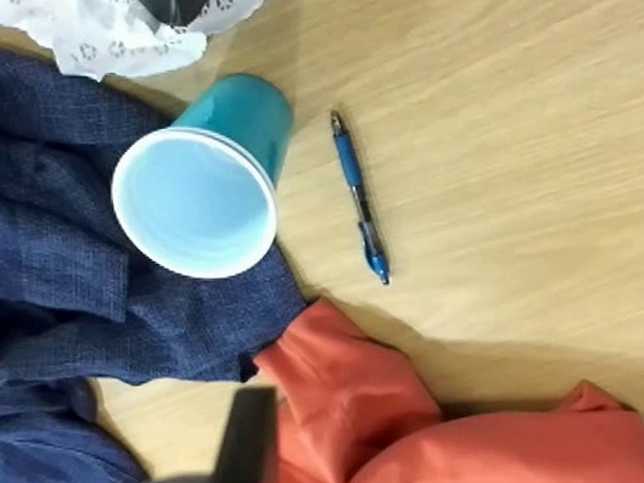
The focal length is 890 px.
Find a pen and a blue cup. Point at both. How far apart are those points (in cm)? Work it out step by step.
Pen: at (337, 125), depth ≈ 59.6 cm
Blue cup: at (197, 172), depth ≈ 56.0 cm
Difference in the image plane ≈ 9.5 cm
Depth difference = 59.6 − 56.0 = 3.6 cm
Distance = √(difference in the image plane² + depth difference²) = √(9.5² + 3.6²) = 10.2 cm
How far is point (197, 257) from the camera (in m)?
0.55
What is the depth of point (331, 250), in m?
0.66
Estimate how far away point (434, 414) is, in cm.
72.2
